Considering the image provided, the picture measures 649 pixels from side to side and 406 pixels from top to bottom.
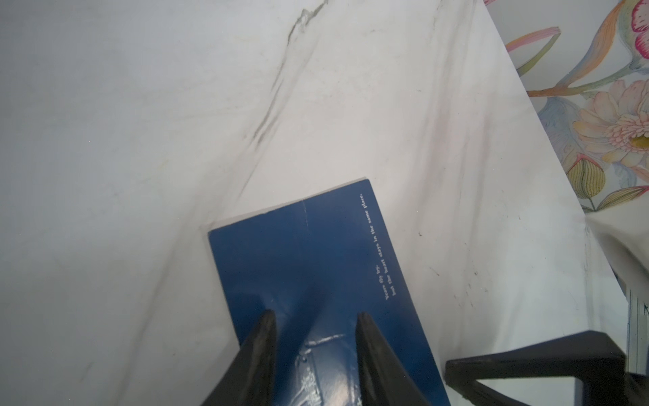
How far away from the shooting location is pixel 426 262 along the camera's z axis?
0.500 ft

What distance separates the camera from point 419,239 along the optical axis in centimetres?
15.4

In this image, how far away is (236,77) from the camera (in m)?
0.11

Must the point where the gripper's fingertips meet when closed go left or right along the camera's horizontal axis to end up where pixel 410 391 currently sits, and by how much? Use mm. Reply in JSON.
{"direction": "right", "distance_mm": 23}

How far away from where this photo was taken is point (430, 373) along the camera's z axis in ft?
0.41

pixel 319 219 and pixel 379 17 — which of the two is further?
pixel 379 17

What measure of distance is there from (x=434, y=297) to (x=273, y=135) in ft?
0.45

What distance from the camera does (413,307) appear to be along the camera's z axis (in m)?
0.13

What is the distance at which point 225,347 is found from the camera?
0.09 metres

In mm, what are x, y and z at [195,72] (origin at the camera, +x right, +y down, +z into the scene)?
(-58, -54, 104)

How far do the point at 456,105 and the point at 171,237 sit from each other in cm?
23.7

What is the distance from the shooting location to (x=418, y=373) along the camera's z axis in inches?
4.90

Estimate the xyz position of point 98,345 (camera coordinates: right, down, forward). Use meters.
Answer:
(-0.072, 0.045, 0.074)

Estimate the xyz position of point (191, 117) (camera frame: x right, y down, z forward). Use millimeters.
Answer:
(-57, -33, 100)

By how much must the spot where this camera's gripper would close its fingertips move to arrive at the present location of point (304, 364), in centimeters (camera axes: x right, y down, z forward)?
(-0.8, 1.9, 0.6)

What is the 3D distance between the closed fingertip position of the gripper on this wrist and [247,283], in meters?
0.04

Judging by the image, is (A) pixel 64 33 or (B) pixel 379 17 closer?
(A) pixel 64 33

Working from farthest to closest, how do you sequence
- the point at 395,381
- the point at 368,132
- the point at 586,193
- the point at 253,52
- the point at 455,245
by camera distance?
1. the point at 586,193
2. the point at 455,245
3. the point at 368,132
4. the point at 253,52
5. the point at 395,381

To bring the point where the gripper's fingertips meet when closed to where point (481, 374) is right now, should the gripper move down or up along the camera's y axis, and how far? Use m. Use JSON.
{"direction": "down", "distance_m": 0.041}

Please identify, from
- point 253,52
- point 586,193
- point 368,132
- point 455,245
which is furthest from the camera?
point 586,193

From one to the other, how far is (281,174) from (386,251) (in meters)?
0.07

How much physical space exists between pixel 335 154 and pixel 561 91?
415 mm

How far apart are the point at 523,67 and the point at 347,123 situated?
38.6 centimetres

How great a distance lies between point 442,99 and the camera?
0.20m

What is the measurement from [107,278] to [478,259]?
224mm

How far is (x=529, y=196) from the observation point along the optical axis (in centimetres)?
24.7

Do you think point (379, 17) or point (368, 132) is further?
point (379, 17)
